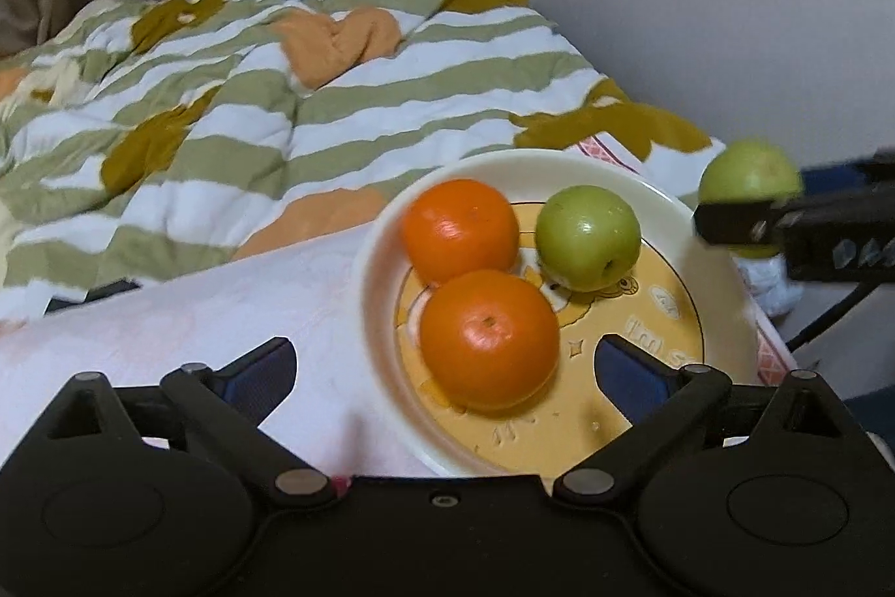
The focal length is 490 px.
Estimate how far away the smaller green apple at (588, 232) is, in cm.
24.5
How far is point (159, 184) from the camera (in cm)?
48.8
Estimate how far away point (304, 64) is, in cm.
68.3
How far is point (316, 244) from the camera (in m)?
0.294
